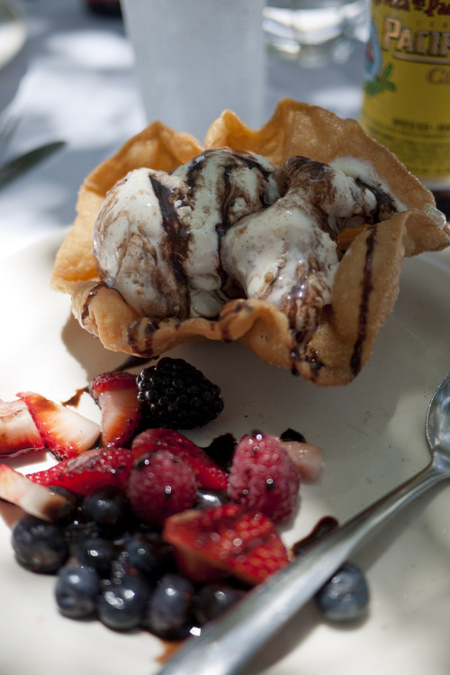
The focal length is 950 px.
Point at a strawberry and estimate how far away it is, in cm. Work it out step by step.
Position in the image: (226, 543)
Edge pixels: (163, 534), (286, 552)
Size in the image = sqrt((286 - 163)^2 + (552 - 534)^2) = 124 px
Real size: about 3.0 cm
Depth = focal length * real size / size in the image = 950 * 3.0 / 124 = 23.0 cm
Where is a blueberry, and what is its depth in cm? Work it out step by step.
Position in the image: (170, 607)
Edge pixels: (164, 638), (177, 574)
Size in the image = sqrt((177 - 164)^2 + (638 - 574)^2) = 65 px
Real size: about 1.6 cm
Depth = focal length * real size / size in the image = 950 * 1.6 / 65 = 23.4 cm
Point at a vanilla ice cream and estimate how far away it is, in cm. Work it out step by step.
Position in the image: (234, 232)
Edge pixels: (94, 251), (401, 208)
Size in the image = sqrt((401 - 94)^2 + (251 - 208)^2) = 310 px
Real size: about 9.5 cm
Depth = focal length * real size / size in the image = 950 * 9.5 / 310 = 29.1 cm
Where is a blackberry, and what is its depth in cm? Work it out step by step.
Position in the image: (177, 395)
Edge pixels: (136, 380), (221, 410)
Size in the image = sqrt((221 - 136)^2 + (410 - 380)^2) = 90 px
Real size: about 2.6 cm
Depth = focal length * real size / size in the image = 950 * 2.6 / 90 = 27.4 cm
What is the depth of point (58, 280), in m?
0.31
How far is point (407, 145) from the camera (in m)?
0.36
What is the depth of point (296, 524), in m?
0.26
